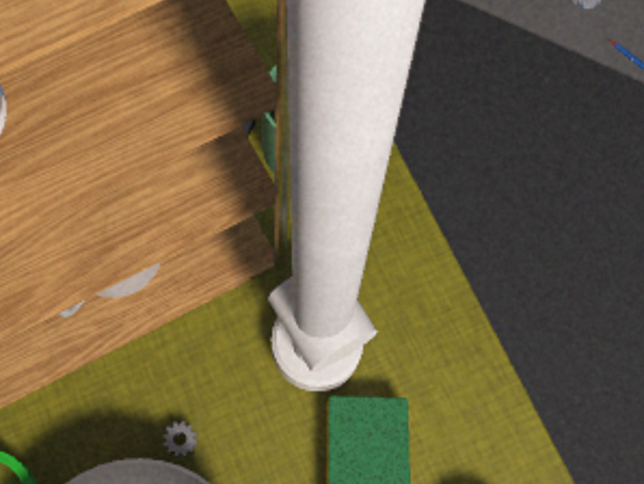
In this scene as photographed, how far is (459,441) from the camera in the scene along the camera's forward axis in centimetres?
95.2

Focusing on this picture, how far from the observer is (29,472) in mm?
911

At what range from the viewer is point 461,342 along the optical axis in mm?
977

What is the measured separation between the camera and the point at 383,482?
908mm

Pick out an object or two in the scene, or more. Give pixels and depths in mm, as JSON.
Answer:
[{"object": "sponge", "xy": [368, 463], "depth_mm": 912}]

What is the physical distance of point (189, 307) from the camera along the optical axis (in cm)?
96.8

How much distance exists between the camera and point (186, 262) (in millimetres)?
981

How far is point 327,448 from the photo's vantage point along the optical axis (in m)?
0.934

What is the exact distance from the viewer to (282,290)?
83.1cm
